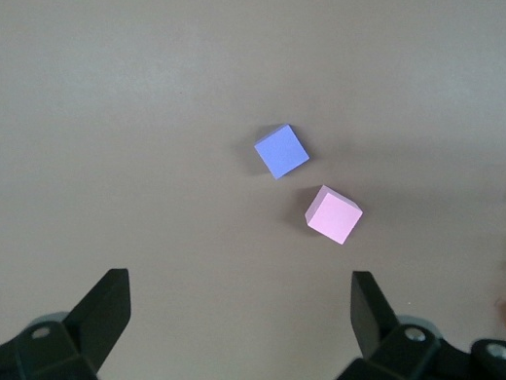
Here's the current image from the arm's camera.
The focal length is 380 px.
Q1. left/right distance from the fingertips to the blue block at x=281, y=151
A1. right by 0.036 m

Q2. What forward distance along the gripper's pointing direction separates the fingertips from the blue block at x=281, y=151?
A2. 0.401 m

